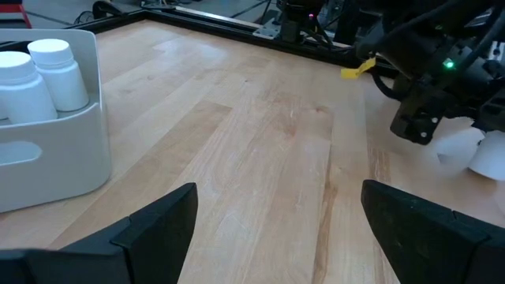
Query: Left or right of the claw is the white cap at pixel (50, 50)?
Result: Aligning the TCP with the white cap at pixel (50, 50) requires a shift to the left.
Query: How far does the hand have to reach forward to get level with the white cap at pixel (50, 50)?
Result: Measured along the approach axis, the fingertips are short of the white cap at pixel (50, 50) by 18.1 cm.
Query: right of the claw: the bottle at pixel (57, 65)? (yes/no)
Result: No.
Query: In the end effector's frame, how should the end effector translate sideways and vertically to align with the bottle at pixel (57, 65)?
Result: To line the gripper up with the bottle at pixel (57, 65) in its own frame, it should move 22.0 cm to the left and 4.3 cm up.
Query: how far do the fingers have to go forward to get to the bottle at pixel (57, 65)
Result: Depth-wise, along the approach, the bottle at pixel (57, 65) lies in front of the fingers by 18.4 cm.
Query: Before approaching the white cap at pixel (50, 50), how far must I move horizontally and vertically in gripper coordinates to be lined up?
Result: Aligning the claw with the white cap at pixel (50, 50) in the gripper frame takes 22.2 cm to the left and 5.8 cm up.
